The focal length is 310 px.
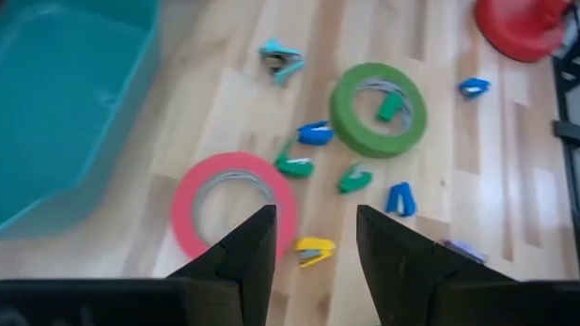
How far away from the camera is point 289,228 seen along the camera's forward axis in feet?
0.97

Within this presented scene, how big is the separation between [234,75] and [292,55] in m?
0.08

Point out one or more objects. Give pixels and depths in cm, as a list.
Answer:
- pink roll [184, 210]: 27.9 cm

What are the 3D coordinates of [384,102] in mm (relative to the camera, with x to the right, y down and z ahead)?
(118, -76, 383)

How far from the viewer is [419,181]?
372 mm

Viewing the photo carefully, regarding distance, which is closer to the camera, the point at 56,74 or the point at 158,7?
the point at 158,7

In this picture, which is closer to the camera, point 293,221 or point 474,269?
point 474,269

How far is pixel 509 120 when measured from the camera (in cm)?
43.6

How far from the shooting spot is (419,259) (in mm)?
66

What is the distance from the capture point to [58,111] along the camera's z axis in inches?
12.01

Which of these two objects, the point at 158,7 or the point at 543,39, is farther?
the point at 543,39

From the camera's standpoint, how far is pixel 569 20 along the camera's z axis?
1.593 feet

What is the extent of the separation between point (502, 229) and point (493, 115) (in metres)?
0.17

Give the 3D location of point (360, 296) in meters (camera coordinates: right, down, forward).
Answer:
(0.073, 0.138, 0.313)

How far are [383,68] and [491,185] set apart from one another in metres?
0.21

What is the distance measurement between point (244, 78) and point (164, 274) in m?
0.23

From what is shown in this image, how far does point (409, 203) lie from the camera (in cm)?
34.0

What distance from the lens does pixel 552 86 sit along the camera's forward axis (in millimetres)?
480
